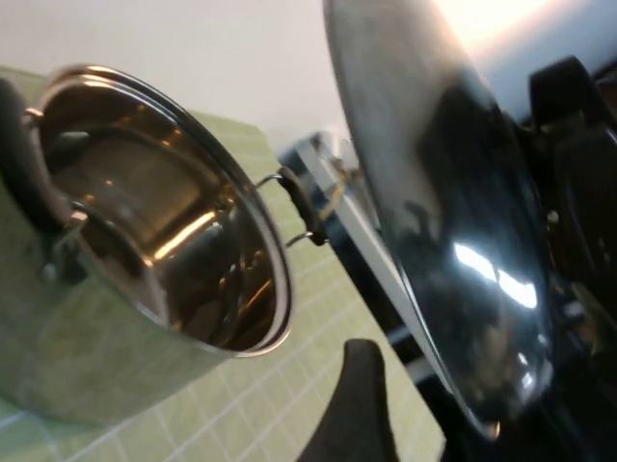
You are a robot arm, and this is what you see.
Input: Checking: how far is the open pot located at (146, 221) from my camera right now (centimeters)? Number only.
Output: 51.3
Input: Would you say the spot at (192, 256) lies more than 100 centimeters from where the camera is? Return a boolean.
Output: False
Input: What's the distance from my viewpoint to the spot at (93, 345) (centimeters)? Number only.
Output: 30.8
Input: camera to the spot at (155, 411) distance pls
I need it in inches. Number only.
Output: 17.6
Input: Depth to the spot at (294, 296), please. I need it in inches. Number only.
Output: 19.2
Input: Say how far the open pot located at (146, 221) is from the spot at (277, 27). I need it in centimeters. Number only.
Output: 32.8
